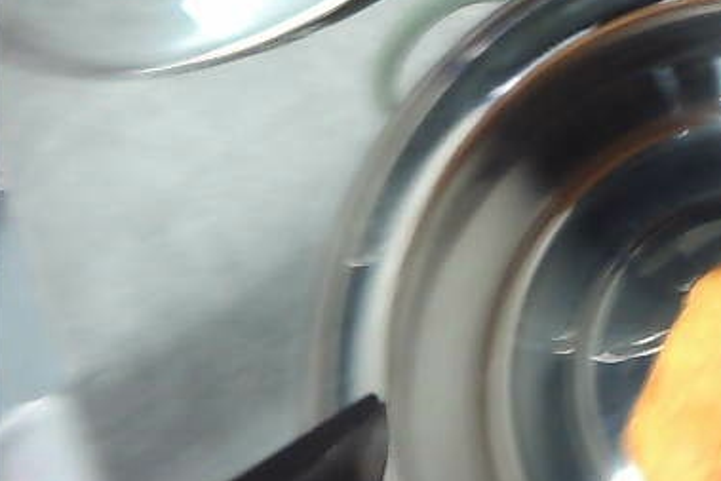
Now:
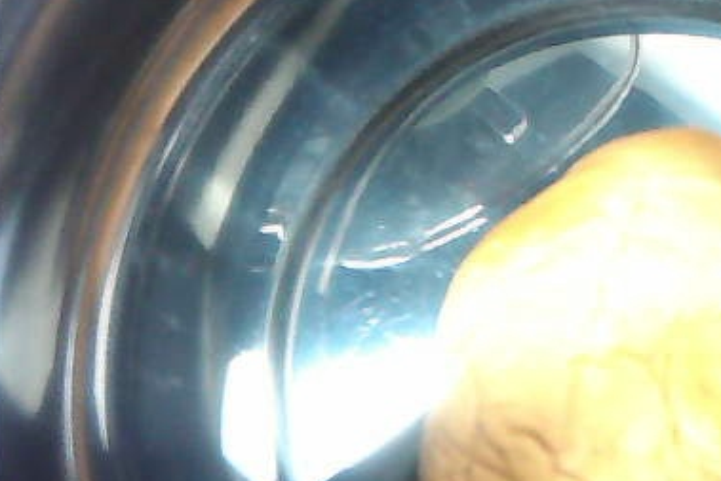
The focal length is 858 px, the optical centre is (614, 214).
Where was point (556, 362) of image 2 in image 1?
[712, 307]
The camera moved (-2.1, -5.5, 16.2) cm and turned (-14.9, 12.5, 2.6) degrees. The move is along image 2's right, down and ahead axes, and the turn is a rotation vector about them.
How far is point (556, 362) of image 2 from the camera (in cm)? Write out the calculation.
Same point in image 1: (712, 307)
Lens distortion: small
With the camera's turn undone = (712, 307) rotated by (14.9, -12.5, -2.6) degrees = (522, 81)
Disparity in y = 81 - 362 = -281 px
Pixels from centre = 81 - 214 = -133 px
Depth = (focal length * move down - pixels from centre * move ahead) / disparity = (858 * (-5.5) - (-133) * 16.2) / (-281) = (-4719 - (-2154.6)) / (-281) = -2564.4 / (-281) = 9.1 cm
